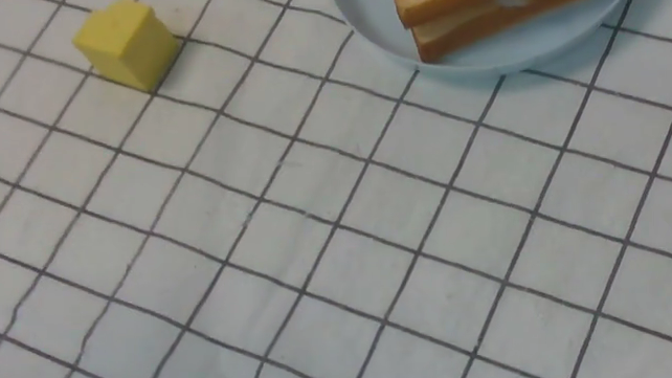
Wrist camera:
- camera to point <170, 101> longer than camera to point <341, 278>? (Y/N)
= Y
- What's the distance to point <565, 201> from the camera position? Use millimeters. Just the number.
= 471
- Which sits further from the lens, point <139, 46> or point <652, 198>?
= point <139, 46>
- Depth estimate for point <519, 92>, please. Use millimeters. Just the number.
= 511
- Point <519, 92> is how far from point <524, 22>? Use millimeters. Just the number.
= 44
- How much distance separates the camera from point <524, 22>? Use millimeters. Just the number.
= 527
